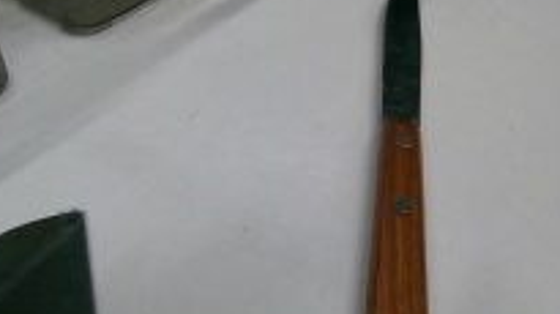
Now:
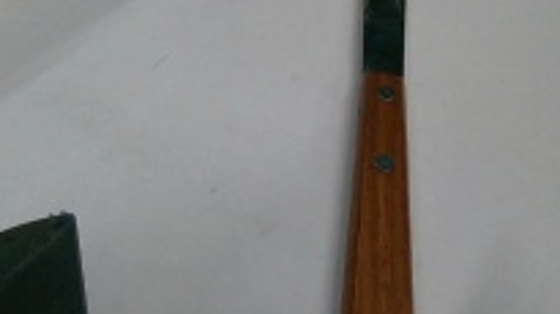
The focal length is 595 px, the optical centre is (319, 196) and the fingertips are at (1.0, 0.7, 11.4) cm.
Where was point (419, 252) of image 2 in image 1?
[434, 288]
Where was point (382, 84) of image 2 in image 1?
[399, 133]
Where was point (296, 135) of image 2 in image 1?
[320, 179]
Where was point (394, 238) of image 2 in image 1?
[411, 275]
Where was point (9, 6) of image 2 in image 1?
[61, 64]
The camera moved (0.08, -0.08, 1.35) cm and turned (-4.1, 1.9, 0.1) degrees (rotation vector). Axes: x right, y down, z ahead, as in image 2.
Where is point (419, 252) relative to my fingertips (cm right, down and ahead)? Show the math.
Same point in image 1: (434, 288)
Lens distortion: small
With the camera's turn undone = (434, 288) rotated by (4.1, -1.9, -0.1) degrees = (413, 244)
Shift in y = 244 - 252 = -8 px, too small to triangulate
Estimated depth ≈ 15.0 cm
Right of the camera = (x - centre x) · depth / focal length = (419 - 319) · 15.0 / 595 = 2.5 cm
Down from the camera = (y - centre y) · depth / focal length = (252 - 196) · 15.0 / 595 = 1.4 cm
Offset = (right, down, depth) - fingertips = (2.5, 1.4, 15.0) - (1.0, 0.7, 11.4) = (1.5, 0.7, 3.6) cm
Would the fingertips close on that exact spot? no
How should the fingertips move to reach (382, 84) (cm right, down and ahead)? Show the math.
Same point in image 1: (399, 133)
Lens distortion: small
With the camera's turn undone = (399, 133) rotated by (4.1, -1.9, -0.1) degrees = (380, 90)
Shift in y = 90 - 84 = 6 px, too small to triangulate
Estimated depth ≈ 17.4 cm
Right of the camera = (x - centre x) · depth / focal length = (382 - 319) · 17.4 / 595 = 1.8 cm
Down from the camera = (y - centre y) · depth / focal length = (84 - 196) · 17.4 / 595 = -3.3 cm
Offset = (right, down, depth) - fingertips = (1.8, -3.3, 17.4) - (1.0, 0.7, 11.4) = (0.8, -4.0, 6.0) cm
Would the fingertips close on that exact spot? no
